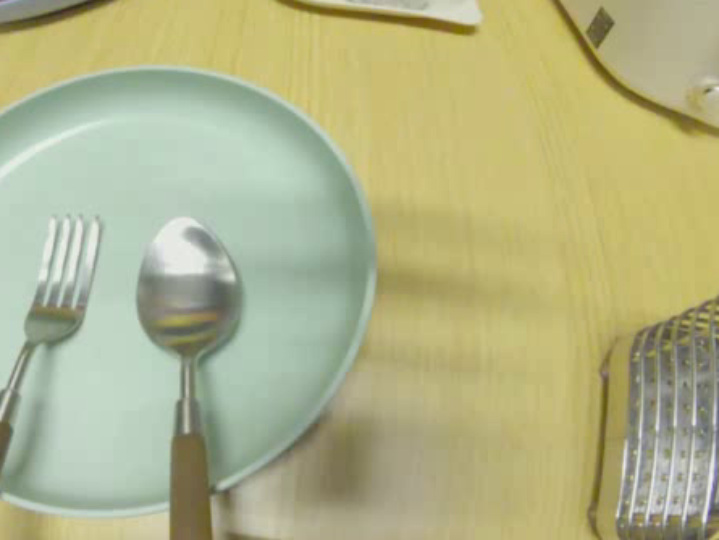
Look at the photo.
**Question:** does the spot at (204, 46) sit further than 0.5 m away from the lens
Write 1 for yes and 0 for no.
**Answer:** 0

